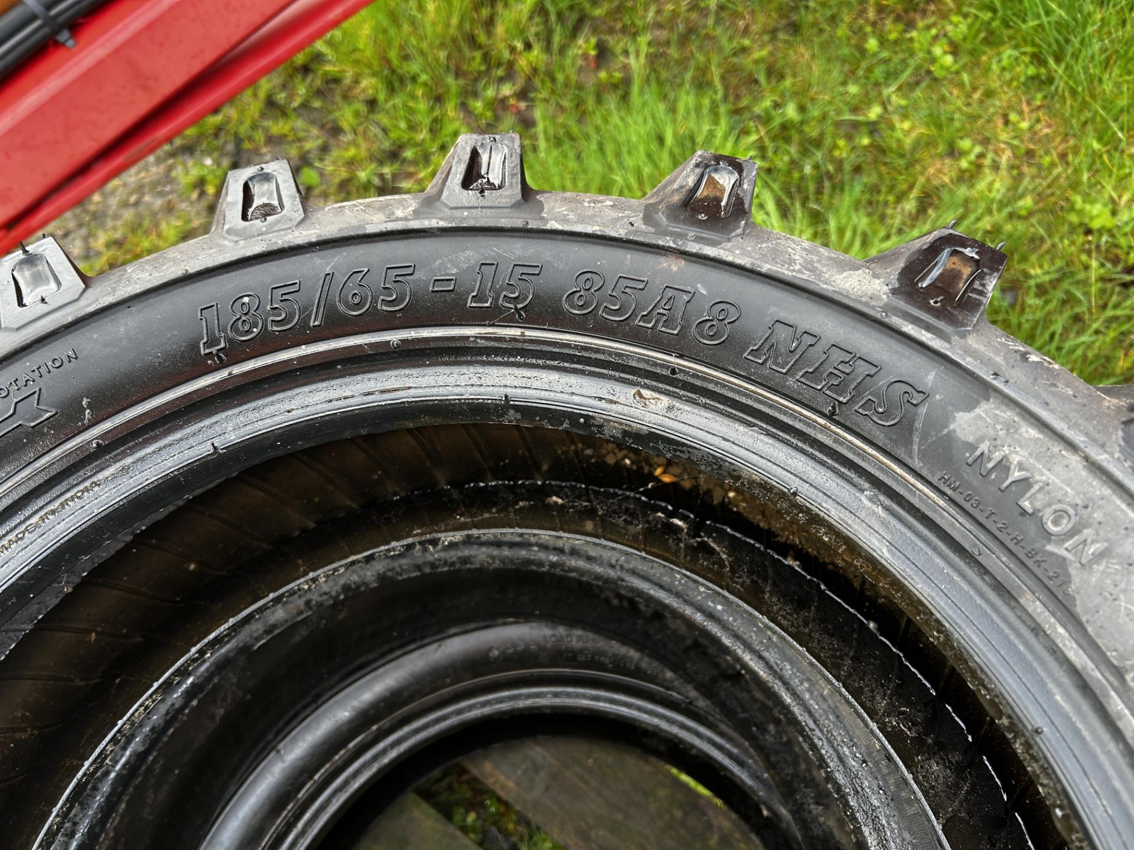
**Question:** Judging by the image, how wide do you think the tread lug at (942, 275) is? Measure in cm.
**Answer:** 4.0 cm

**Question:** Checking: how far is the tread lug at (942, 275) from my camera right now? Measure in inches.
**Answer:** 14.1 in

